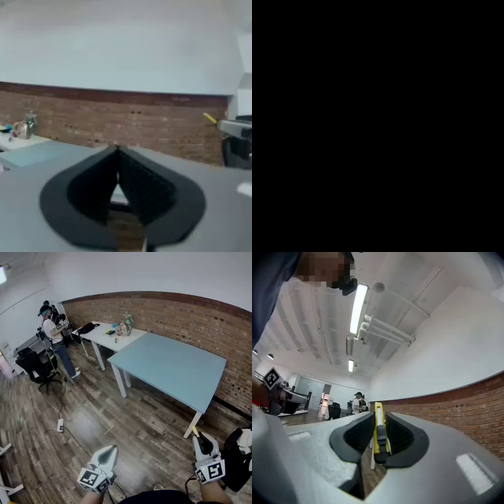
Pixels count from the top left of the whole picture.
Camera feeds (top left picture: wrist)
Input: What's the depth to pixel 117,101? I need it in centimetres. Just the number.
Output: 150.9
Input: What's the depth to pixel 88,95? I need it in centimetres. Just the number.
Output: 152.4
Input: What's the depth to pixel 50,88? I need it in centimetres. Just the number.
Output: 155.4
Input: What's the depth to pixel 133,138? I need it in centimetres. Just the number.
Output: 152.5
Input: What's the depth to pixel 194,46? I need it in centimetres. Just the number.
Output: 127.2
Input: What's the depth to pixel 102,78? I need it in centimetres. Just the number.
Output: 136.7
